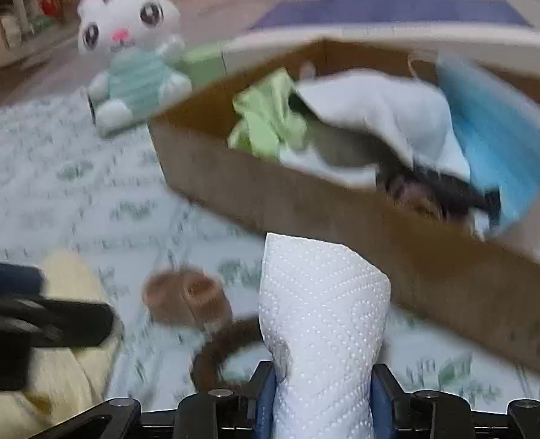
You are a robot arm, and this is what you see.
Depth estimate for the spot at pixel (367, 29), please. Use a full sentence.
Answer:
Judging by eye, the spot at pixel (367, 29) is 46.0 cm from the camera.
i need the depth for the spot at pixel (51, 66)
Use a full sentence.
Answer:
Measured from the camera, the spot at pixel (51, 66) is 89.0 cm away.
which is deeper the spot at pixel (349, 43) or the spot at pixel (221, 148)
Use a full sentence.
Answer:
For the spot at pixel (349, 43) versus the spot at pixel (221, 148), the deeper object is the spot at pixel (349, 43).
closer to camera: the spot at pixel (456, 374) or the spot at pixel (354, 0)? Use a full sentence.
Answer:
The spot at pixel (456, 374) and the spot at pixel (354, 0) differ in depth, and the closer of them is the spot at pixel (456, 374).
